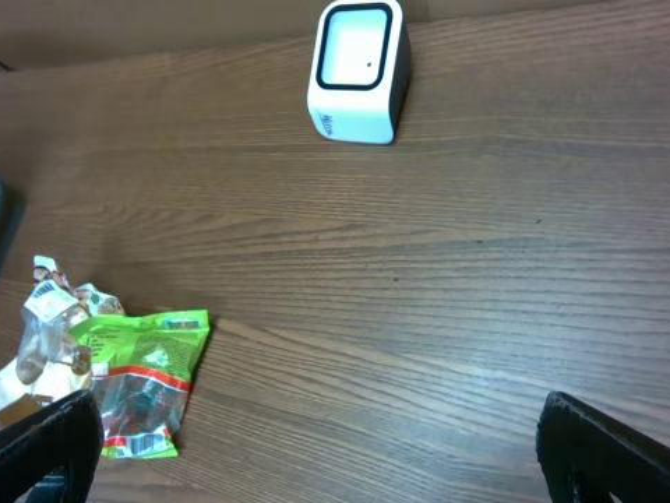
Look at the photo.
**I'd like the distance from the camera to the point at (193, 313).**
Approx. 47.7 centimetres

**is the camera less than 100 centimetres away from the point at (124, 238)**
Yes

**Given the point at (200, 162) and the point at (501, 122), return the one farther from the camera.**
The point at (200, 162)

